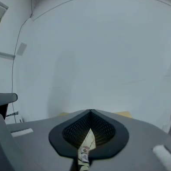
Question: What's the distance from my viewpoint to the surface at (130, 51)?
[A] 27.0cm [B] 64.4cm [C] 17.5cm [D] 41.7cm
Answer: D

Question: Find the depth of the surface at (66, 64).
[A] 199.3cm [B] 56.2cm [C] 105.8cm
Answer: B

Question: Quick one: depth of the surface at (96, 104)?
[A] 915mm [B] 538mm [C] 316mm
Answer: B

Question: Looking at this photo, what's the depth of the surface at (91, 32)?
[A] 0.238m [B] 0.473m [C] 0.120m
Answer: B

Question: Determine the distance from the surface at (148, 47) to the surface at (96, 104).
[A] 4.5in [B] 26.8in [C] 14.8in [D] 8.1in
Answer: B

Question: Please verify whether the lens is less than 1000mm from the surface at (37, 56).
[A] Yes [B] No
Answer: A

